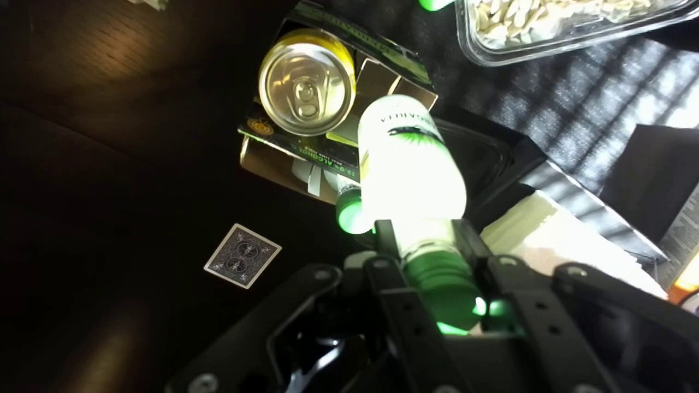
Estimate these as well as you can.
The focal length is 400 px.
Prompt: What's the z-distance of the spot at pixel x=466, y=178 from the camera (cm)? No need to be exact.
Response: about 44 cm

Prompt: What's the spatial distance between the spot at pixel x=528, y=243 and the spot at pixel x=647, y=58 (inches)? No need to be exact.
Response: about 8 in

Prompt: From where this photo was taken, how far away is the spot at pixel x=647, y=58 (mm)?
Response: about 373 mm

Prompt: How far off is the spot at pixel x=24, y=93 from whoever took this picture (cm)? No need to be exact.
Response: about 39 cm

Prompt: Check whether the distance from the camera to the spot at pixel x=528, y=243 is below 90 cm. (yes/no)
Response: yes

